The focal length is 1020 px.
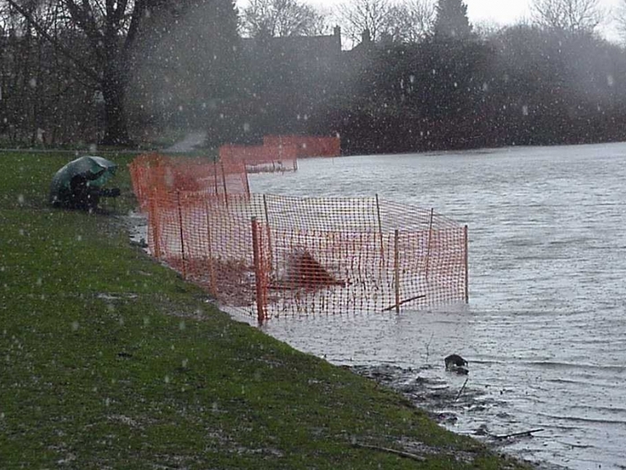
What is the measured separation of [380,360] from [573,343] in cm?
242

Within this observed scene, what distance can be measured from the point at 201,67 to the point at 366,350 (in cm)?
4578

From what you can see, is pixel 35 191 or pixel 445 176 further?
pixel 445 176

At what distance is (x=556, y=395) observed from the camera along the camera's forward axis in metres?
9.72

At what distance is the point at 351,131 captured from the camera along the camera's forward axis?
210ft

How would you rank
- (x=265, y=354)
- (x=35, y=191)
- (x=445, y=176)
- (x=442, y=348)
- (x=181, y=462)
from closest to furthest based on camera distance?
(x=181, y=462) → (x=265, y=354) → (x=442, y=348) → (x=35, y=191) → (x=445, y=176)

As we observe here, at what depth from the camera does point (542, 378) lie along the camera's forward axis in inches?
410

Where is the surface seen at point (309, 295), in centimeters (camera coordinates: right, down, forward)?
(-5, 90, 1525)

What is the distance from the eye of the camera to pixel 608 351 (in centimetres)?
1147

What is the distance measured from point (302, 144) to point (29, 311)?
49081mm

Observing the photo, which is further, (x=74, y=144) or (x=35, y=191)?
(x=74, y=144)

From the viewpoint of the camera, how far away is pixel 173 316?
37.2 ft

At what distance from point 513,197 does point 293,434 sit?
2311 centimetres

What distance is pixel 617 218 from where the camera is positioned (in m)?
23.8

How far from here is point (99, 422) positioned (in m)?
7.09

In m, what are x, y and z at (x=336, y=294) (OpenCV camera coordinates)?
(0.36, 0.89, 15.32)

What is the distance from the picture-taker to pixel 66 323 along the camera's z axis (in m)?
10.1

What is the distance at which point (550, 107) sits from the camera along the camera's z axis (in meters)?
65.8

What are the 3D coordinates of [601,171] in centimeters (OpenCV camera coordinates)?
(1071, -238, 3819)

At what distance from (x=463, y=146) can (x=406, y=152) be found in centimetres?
431

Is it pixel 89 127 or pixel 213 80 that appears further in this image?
pixel 213 80

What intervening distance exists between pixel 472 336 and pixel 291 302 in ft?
10.2

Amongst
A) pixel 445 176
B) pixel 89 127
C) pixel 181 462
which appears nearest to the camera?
pixel 181 462
